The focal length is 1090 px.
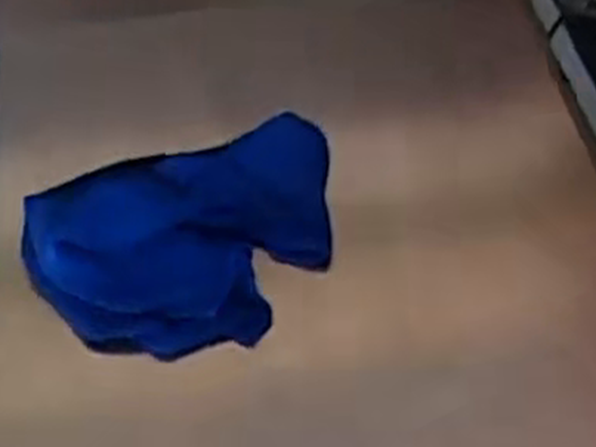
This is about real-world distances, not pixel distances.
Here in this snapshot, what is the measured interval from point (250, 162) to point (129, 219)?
84 mm

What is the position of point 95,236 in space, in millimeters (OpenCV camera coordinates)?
(-106, 7, 564)

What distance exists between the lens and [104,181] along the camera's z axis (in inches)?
22.93

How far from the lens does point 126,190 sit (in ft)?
1.896

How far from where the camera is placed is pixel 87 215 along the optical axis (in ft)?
1.857

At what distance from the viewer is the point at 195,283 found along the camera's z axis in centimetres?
55.6

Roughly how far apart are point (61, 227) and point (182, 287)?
0.073 m

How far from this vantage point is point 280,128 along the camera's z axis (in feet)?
2.042

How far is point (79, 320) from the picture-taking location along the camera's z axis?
560mm

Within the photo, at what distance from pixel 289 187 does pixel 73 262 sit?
0.128m

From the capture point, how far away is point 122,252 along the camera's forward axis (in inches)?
22.22

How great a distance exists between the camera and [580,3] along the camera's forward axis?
6.362 ft

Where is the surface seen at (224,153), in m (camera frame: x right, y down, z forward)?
(-0.042, -0.040, 0.616)

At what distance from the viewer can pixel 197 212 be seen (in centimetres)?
58.1

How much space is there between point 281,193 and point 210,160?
44 millimetres

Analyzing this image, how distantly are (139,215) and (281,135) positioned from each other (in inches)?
3.97

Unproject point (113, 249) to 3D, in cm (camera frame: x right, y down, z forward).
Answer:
(-9.6, 1.4, 56.4)

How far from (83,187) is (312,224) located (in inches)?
4.94
